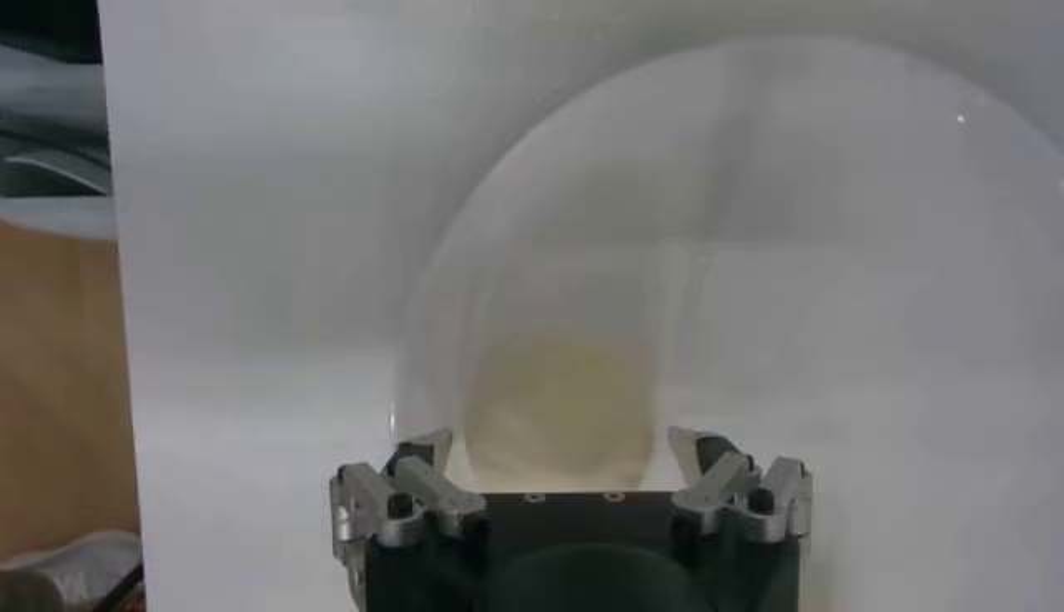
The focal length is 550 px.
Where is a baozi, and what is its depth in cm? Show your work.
Location: (557, 391)
Edges: (464, 415), (652, 411)
Size in pixels = √((652 − 464)² + (415 − 411)²) = 188 px
Physical size ≈ 8.1 cm
Distance = focal length × physical size / size in pixels = 550 × 8.1 / 188 = 23.7 cm
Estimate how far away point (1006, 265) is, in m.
0.231
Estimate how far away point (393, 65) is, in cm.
22.7
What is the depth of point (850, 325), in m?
0.236
